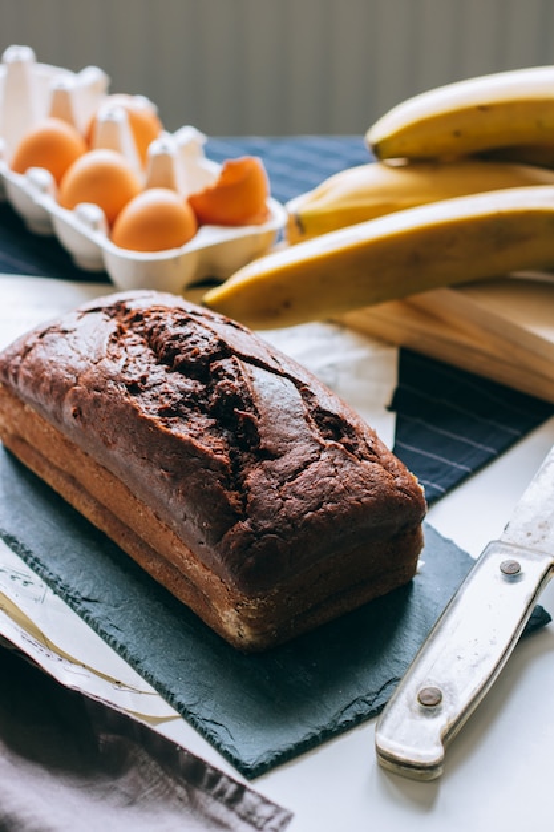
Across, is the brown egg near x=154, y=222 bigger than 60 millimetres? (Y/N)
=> N
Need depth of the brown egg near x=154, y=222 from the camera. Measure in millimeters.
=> roughly 903 millimetres
